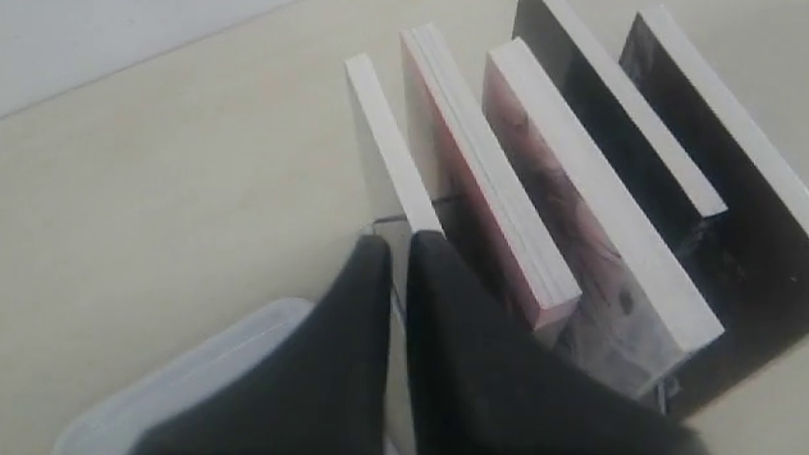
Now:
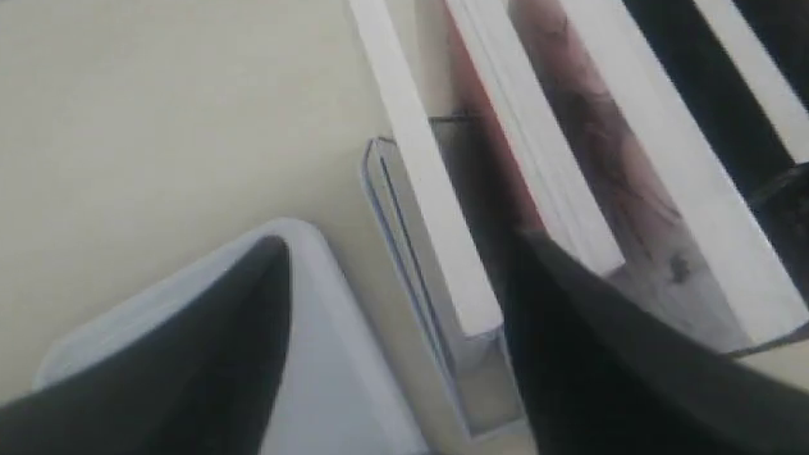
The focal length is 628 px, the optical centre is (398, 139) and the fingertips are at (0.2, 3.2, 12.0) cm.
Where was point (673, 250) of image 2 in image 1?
[620, 286]
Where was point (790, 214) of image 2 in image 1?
[715, 266]
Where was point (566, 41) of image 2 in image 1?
[527, 131]
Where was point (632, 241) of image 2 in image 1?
[592, 287]
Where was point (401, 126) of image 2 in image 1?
[405, 195]
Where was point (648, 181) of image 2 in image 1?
[596, 234]
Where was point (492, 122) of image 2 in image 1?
[475, 191]
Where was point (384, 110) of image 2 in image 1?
[390, 184]
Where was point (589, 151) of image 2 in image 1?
[552, 216]
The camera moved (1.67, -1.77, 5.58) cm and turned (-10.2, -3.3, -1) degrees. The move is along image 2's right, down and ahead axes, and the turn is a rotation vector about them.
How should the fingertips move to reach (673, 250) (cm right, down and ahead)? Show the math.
Match in image 1: (620, 286)
Lens distortion: small
Without the rotation = (620, 286) rotated by (10.2, 3.3, 1) degrees = (654, 178)
Parallax in y = 178 − 250 = -72 px
Pixels from centre = 178 − 139 = 39 px
Depth = (focal length × move down − pixels from centre × move ahead) ÷ parallax = (628 × (-1.77) − 39 × 5.58) ÷ (-72) = (-1111.56 − 217.62) ÷ (-72) = -1329.18 ÷ (-72) = 18.5 cm
Right of the camera = (x − centre x) × depth ÷ focal length = (673 − 398) × 18.5 ÷ 628 = 8.1 cm
Down from the camera = (y − centre y) × depth ÷ focal length = (250 − 139) × 18.5 ÷ 628 = 3.3 cm
Offset = (right, down, depth) − fingertips = (8.1, 3.3, 18.5) − (0.2, 3.2, 12.0) = (7.9, 0.1, 6.5) cm
Would the fingertips close on that exact spot? no
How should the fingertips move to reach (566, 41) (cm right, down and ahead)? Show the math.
Match in image 1: (527, 131)
Lens distortion: small, but there's too little parallax to triangulate reliably
Depth ≈ 20.6 cm
Right of the camera = (x − centre x) × depth ÷ focal length = (566 − 398) × 20.6 ÷ 628 = 5.5 cm
Down from the camera = (y − centre y) × depth ÷ focal length = (41 − 139) × 20.6 ÷ 628 = -3.2 cm
Offset = (right, down, depth) − fingertips = (5.5, -3.2, 20.6) − (0.2, 3.2, 12.0) = (5.3, -6.4, 8.6) cm
Would the fingertips close on that exact spot? no
